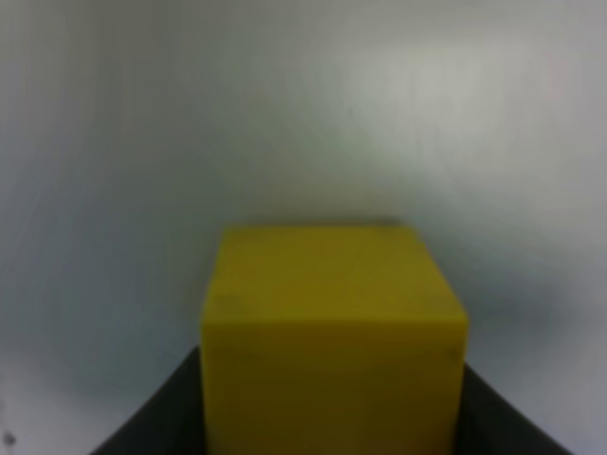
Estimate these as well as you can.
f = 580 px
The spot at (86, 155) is 0cm above the table.
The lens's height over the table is 14cm.
